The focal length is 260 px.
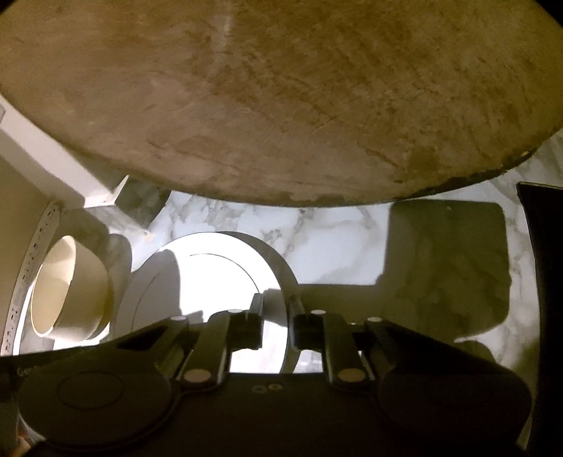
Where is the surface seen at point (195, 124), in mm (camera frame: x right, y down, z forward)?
(-46, -66, 135)

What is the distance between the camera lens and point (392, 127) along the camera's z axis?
0.119 m

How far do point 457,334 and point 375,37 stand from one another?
0.552 ft

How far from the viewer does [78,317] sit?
18.9 centimetres

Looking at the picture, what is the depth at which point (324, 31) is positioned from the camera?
77mm

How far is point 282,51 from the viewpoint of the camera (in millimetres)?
89

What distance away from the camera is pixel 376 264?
17.0 centimetres

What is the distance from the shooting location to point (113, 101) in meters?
0.116

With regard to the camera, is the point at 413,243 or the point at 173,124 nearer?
the point at 173,124

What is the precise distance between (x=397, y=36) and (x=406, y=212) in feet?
0.437

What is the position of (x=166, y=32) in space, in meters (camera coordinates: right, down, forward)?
(-0.048, -0.090, 0.080)

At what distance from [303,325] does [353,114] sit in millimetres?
102

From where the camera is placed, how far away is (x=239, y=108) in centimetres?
12.3

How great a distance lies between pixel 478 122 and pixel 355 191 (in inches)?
3.91

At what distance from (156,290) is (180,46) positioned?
0.174 metres

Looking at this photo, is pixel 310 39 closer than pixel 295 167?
Yes

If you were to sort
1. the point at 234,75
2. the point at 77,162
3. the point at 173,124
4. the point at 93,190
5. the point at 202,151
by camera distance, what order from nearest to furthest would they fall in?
the point at 234,75, the point at 173,124, the point at 202,151, the point at 77,162, the point at 93,190

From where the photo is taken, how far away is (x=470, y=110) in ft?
0.307

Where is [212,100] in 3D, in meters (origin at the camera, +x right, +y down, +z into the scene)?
(-0.033, -0.071, 0.118)

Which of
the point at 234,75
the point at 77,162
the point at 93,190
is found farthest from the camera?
the point at 93,190

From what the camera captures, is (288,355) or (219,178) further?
(219,178)

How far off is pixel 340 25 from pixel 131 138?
0.143 m

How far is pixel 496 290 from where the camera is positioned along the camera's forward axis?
130 mm
